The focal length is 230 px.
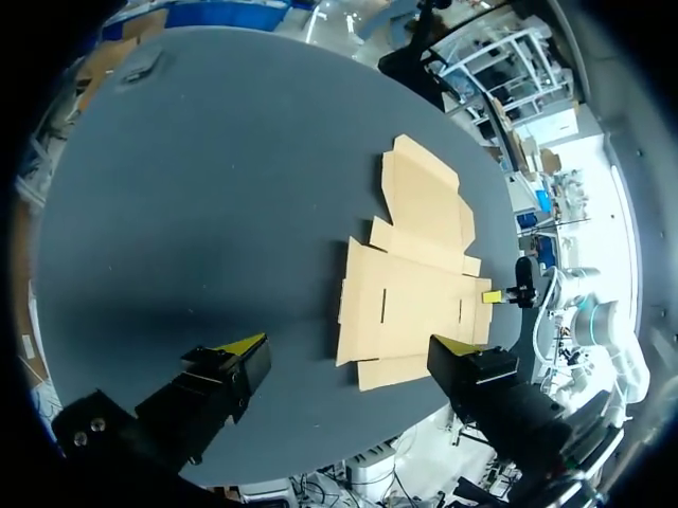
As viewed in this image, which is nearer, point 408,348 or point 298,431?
point 298,431

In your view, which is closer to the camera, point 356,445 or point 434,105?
point 356,445

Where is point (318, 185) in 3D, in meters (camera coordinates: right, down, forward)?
(-0.036, -0.090, 0.251)

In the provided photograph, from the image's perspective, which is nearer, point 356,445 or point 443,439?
point 356,445

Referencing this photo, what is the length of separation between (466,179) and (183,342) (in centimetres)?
61.0

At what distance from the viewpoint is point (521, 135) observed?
2.458m

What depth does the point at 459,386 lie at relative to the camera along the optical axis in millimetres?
81

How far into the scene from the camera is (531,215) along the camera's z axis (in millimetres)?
2856

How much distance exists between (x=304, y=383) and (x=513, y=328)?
700 mm

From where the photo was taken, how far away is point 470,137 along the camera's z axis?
0.558m

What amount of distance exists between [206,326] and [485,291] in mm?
478

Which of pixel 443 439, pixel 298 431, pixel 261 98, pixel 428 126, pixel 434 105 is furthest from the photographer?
pixel 443 439

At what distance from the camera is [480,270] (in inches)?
17.50

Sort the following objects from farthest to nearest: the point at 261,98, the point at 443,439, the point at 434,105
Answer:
the point at 443,439 > the point at 434,105 > the point at 261,98

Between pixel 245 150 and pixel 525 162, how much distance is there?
159.1 centimetres

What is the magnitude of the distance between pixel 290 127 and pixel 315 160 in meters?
0.057

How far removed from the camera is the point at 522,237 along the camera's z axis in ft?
9.281

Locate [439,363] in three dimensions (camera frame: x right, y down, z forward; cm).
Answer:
(4.9, 5.6, 10.6)

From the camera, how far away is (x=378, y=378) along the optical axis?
0.841ft

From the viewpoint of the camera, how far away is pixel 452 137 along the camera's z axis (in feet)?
1.563

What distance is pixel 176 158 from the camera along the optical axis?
163 millimetres

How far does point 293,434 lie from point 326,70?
1.783ft

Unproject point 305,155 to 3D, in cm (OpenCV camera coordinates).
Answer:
(-5.3, -13.0, 24.6)
